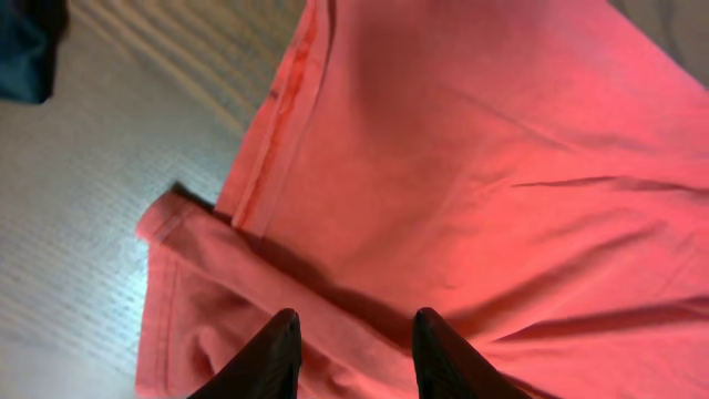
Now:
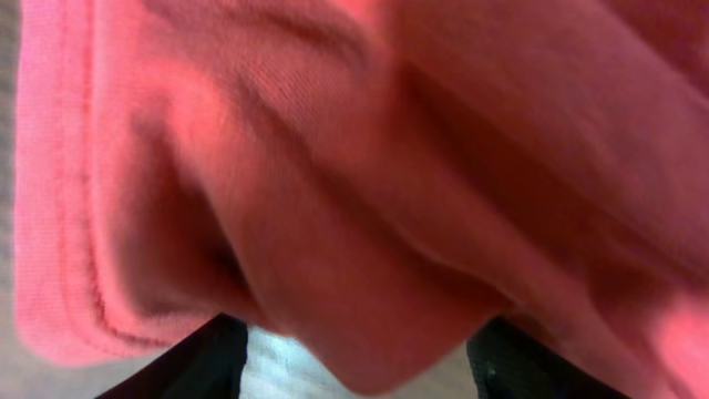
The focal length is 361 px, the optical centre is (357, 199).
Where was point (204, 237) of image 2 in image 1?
[198, 354]
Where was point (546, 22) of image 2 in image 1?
[317, 288]
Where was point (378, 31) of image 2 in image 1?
[262, 291]
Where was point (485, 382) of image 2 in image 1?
on the gripper
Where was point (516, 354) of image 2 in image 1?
on the gripper
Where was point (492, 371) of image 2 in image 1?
on the gripper
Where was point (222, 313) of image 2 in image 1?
on the gripper
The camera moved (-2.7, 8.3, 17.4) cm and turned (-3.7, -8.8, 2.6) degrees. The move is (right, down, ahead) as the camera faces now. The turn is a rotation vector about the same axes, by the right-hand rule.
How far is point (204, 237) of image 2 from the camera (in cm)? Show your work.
Same point in image 1: (198, 354)
Lens distortion: small
Without the rotation = (198, 354) rotated by (3.7, 8.8, -2.6) degrees = (269, 325)
Shift in y = 325 - 237 = 88 px
Pixels from centre = 325 - 199 = 126 px
Depth = (focal length × move down - pixels from centre × move ahead) / shift = (361 × 8.3 - 126 × 17.4) / 88 = (2996.3 - 2192.4) / 88 = 803.9 / 88 = 9.1 cm
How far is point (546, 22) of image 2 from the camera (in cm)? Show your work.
Same point in image 1: (317, 288)
Lens distortion: small
Without the rotation = (317, 288) rotated by (3.7, 8.8, -2.6) degrees = (376, 264)
Shift in y = 264 - 22 = 242 px
Pixels from centre = 264 - 199 = 65 px
Depth = (focal length × move down - pixels from centre × move ahead) / shift = (361 × 8.3 - 65 × 17.4) / 242 = (2996.3 - 1131) / 242 = 1865.3 / 242 = 7.7 cm
